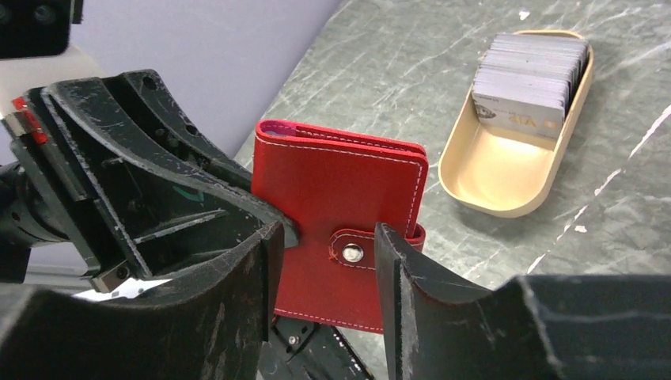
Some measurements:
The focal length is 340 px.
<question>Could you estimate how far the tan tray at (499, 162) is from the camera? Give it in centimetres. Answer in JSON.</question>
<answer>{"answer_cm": 36.7}</answer>
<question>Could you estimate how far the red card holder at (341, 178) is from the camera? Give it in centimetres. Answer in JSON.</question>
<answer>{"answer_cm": 14.6}</answer>
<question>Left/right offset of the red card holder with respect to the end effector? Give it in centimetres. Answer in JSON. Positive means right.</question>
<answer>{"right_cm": 0.6}</answer>
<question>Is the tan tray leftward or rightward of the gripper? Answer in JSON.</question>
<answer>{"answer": "right"}</answer>
